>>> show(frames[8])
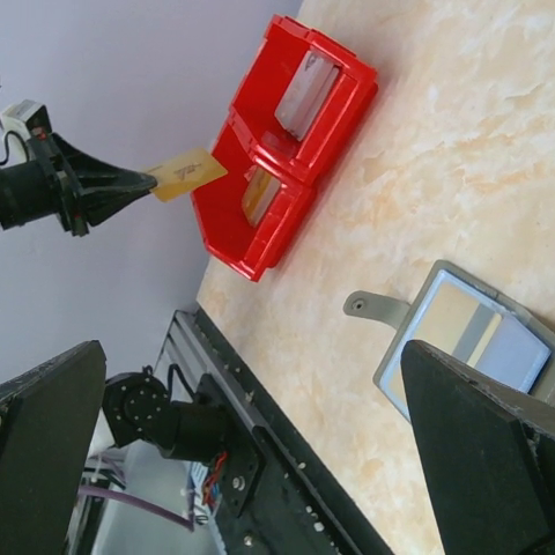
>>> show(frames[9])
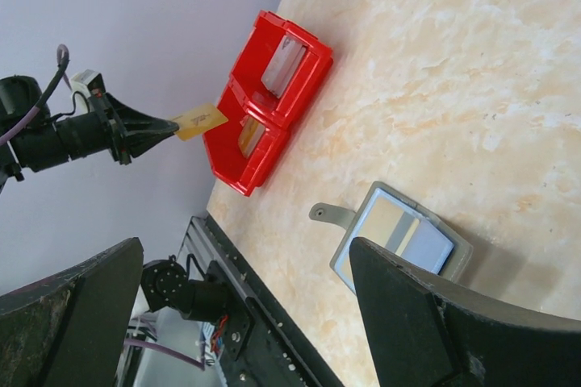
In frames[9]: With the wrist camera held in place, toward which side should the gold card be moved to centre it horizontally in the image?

right

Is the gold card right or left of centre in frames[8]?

left

